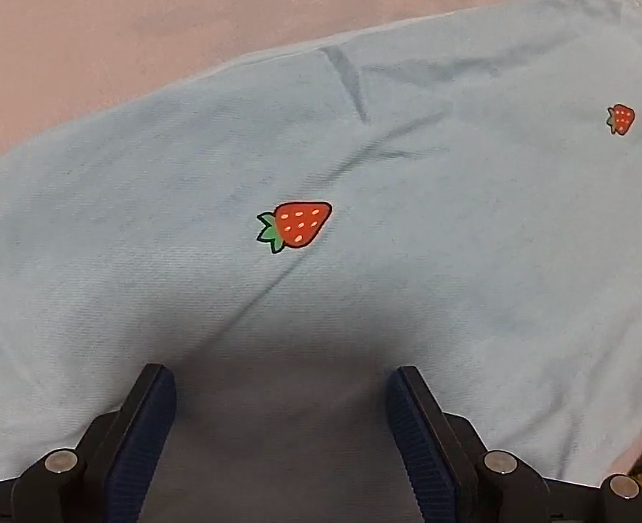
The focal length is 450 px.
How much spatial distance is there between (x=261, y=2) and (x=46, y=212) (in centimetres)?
11.2

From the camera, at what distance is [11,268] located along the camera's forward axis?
0.102 metres

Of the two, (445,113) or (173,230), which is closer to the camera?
(173,230)

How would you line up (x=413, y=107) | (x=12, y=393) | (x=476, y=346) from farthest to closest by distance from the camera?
(x=413, y=107), (x=476, y=346), (x=12, y=393)

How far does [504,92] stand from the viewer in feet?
0.488

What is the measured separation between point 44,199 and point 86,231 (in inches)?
0.72

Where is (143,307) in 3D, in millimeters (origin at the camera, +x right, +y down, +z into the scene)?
(-44, 12, 106)

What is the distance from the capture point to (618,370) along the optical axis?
0.118m

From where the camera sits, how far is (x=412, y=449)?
94 mm

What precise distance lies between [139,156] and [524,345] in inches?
4.86

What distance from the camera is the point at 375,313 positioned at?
0.380 ft

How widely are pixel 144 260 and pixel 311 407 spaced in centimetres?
5.7

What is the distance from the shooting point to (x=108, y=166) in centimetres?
11.6

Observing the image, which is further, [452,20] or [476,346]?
[452,20]

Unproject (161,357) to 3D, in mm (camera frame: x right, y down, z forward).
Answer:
(-39, 24, 105)

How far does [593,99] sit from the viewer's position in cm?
15.8

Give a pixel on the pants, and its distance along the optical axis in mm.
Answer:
(216,271), 112 mm

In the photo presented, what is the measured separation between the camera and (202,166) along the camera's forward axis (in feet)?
0.396
